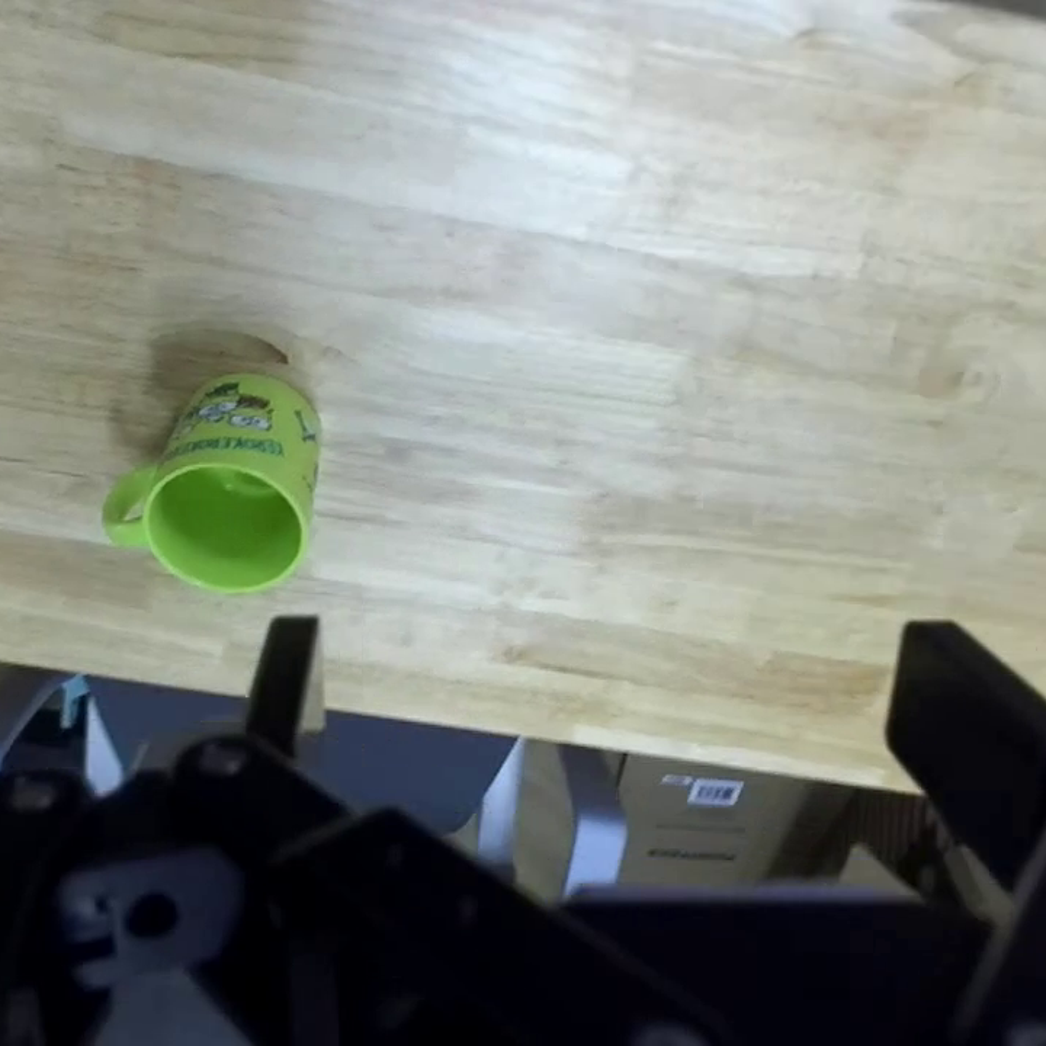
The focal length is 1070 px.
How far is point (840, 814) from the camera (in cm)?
180.0
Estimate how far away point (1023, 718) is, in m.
0.128
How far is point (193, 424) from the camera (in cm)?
56.4
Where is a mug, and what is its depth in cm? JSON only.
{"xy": [211, 506], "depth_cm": 62.0}
